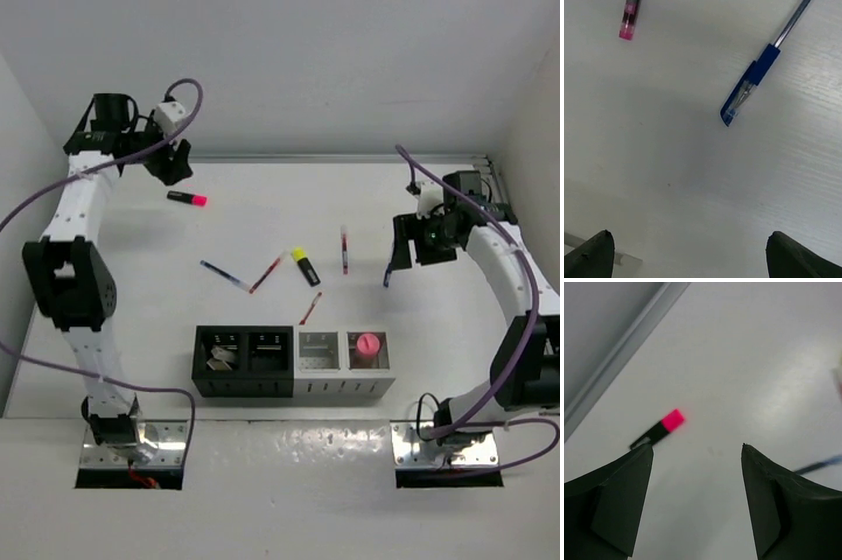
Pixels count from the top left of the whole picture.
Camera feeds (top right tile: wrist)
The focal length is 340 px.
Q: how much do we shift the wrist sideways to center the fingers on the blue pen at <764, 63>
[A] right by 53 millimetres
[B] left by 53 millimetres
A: [A] right by 53 millimetres
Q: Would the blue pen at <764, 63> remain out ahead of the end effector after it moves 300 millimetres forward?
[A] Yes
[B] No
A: [B] No
